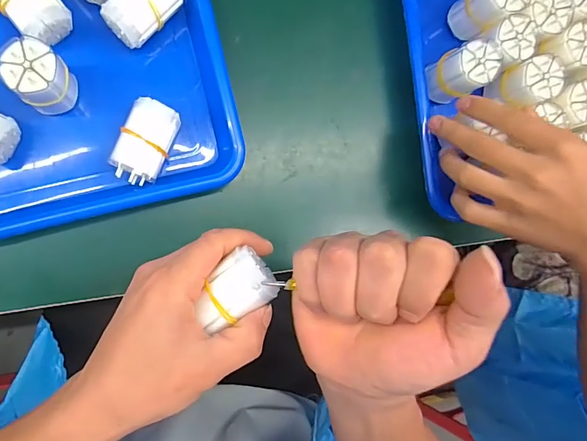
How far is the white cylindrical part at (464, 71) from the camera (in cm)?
35.5
